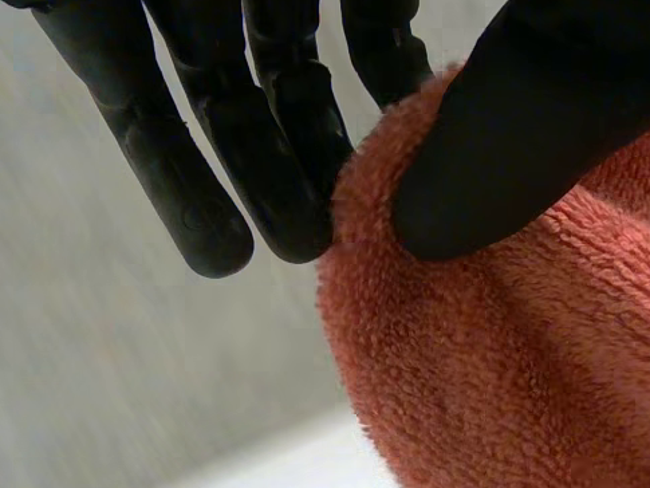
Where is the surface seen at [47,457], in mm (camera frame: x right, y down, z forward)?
(-274, 212, 524)

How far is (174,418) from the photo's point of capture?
55.0 cm

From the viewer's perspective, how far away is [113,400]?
0.54 m

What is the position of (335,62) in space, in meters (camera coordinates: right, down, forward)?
(0.013, -0.200, 0.590)

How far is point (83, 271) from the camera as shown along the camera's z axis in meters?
0.53

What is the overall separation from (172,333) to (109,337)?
60 mm

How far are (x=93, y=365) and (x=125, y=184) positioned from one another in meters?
0.18

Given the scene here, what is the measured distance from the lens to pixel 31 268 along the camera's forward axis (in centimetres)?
52.1

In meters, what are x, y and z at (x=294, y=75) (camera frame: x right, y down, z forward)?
(-0.008, -0.045, 0.143)

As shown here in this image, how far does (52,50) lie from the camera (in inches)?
20.54

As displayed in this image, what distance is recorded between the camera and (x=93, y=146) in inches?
20.93

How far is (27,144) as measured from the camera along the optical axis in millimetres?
519

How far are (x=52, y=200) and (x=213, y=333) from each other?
0.20 meters

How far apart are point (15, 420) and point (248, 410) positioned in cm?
22.3

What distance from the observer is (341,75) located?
0.59 m

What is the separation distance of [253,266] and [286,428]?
17.7 centimetres

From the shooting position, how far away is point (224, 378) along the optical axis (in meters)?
0.56

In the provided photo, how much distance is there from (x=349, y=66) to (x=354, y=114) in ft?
0.17
